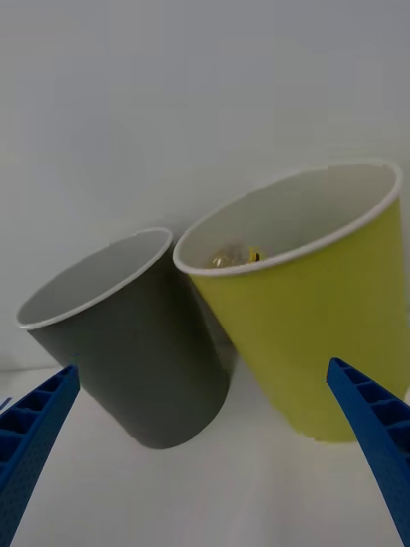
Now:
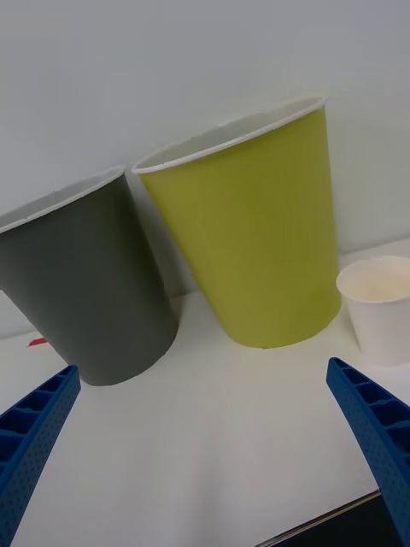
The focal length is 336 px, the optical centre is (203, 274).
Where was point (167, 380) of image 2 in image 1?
[214, 456]
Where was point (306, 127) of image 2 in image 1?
[371, 232]
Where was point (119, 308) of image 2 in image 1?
[166, 381]
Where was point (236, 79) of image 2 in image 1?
[294, 132]
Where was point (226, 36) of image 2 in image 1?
[282, 87]
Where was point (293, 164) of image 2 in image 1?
[354, 273]
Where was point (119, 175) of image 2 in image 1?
[164, 251]
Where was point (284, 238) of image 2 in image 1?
[342, 344]
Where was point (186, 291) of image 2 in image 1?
hidden
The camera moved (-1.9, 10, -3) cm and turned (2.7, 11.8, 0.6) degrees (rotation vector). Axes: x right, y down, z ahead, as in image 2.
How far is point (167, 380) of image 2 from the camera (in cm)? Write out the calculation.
Same point in image 1: (214, 456)
Lens distortion: small
Corrected for the turn = (214, 456) rotated by (-2.7, -11.8, -0.6) degrees = (146, 480)
Parallax in y = 480 - 380 = 100 px
Pixels from centre = 480 - 274 = 206 px
Depth = (focal length × move down - pixels from centre × move ahead) / parallax = (336 × 10 - 206 × (-3)) / 100 = (3360 - (-618)) / 100 = 3978 / 100 = 39.8 cm
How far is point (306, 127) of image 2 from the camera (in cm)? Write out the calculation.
Same point in image 1: (371, 232)
Lens distortion: small
Corrected for the turn = (371, 232) rotated by (-2.7, -11.8, -0.6) degrees = (291, 249)
Parallax in y = 249 - 127 = 122 px
Pixels from centre = 249 - 274 = -25 px
Depth = (focal length × move down - pixels from centre × move ahead) / parallax = (336 × 10 - (-25) × (-3)) / 122 = (3360 - 75) / 122 = 3285 / 122 = 26.9 cm
